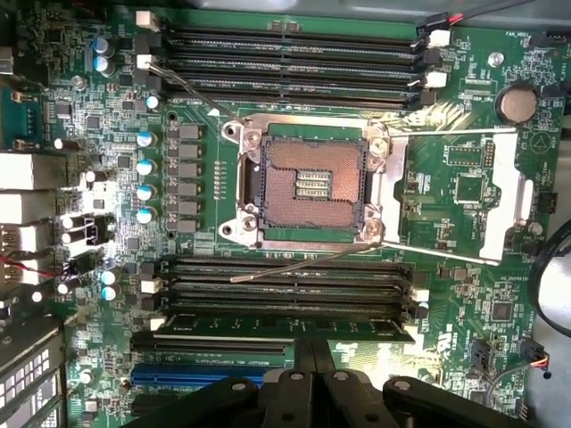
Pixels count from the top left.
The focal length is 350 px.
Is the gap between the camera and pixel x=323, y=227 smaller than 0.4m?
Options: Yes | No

Yes

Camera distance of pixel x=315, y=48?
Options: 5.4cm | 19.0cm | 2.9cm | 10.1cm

19.0cm

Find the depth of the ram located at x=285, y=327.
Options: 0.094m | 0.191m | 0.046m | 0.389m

0.191m

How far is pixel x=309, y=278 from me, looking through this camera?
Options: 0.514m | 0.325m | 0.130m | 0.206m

0.206m

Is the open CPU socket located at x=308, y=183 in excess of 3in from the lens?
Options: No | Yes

Yes

